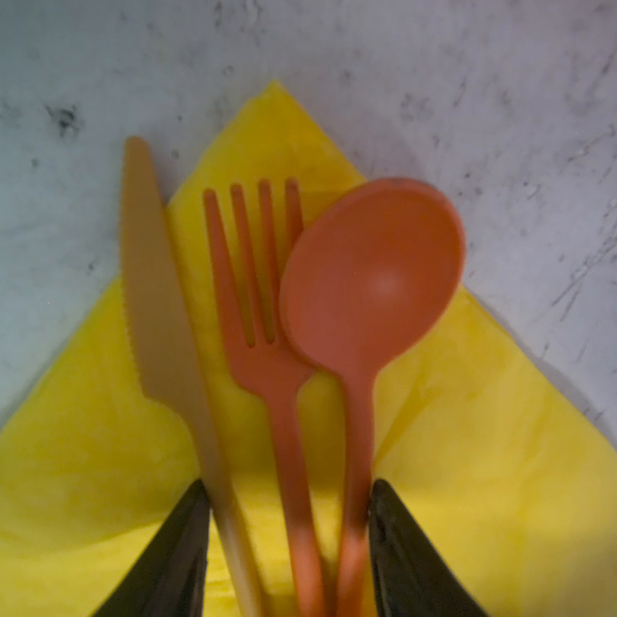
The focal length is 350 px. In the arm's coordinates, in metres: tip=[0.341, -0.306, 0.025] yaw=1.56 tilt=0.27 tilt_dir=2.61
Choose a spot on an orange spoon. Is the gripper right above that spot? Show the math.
Orange spoon: at (374, 278)
Where the gripper would land: (289, 504)
Offset right in the image ≈ 0.017 m
Offset up in the image ≈ 0.059 m
Image right, in the arm's axes = (cos(yaw), sin(yaw)) = (cos(1.56), sin(1.56)) = (0.011, 1.000)
Image up, in the arm's axes = (-sin(yaw), cos(yaw)) = (-1.000, 0.011)
Move = offset right * image right + offset up * image up = 0.017 * (0.011, 1.000) + 0.059 * (-1.000, 0.011) = (-0.059, 0.018) m
Goal = tip + move = (0.341, -0.306) + (-0.059, 0.018) = (0.282, -0.288) m
Length of the move = sqrt((-0.059)^2 + 0.018^2) = 0.062 m
Lined up (within 0.02 m)? 0.062 >= 0.02, so no
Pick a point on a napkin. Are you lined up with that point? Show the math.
Napkin: at (502, 454)
Where the gripper would land: (289, 504)
Offset right in the image ≈ 0.062 m
Offset up in the image ≈ 0.008 m
Image right, in the arm's axes = (cos(yaw), sin(yaw)) = (cos(1.56), sin(1.56)) = (0.011, 1.000)
Image up, in the arm's axes = (-sin(yaw), cos(yaw)) = (-1.000, 0.011)
Move = offset right * image right + offset up * image up = 0.062 * (0.011, 1.000) + 0.008 * (-1.000, 0.011) = (-0.007, 0.062) m
Goal = tip + move = (0.341, -0.306) + (-0.007, 0.062) = (0.334, -0.244) m
Length of the move = sqrt((-0.007)^2 + 0.062^2) = 0.062 m
Lined up (within 0.02 m)? 0.062 >= 0.02, so no
